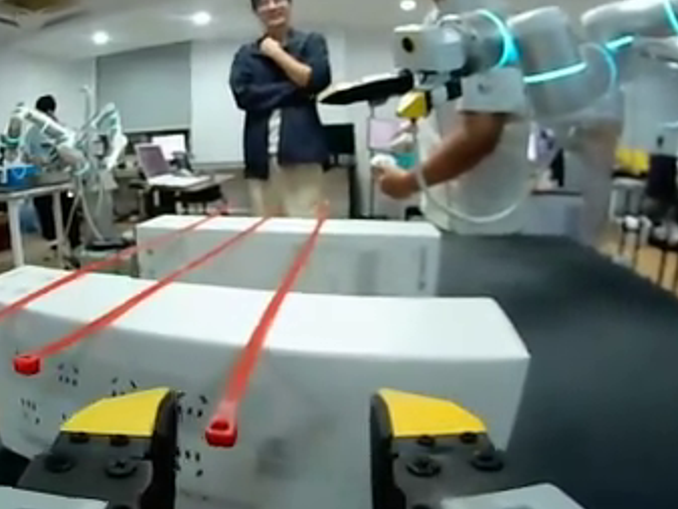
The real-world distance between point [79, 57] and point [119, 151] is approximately 3.25 m.
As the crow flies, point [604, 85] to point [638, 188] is 2.51 m.
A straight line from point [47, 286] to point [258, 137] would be 1.78 m long.
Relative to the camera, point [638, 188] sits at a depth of 2.47 m.
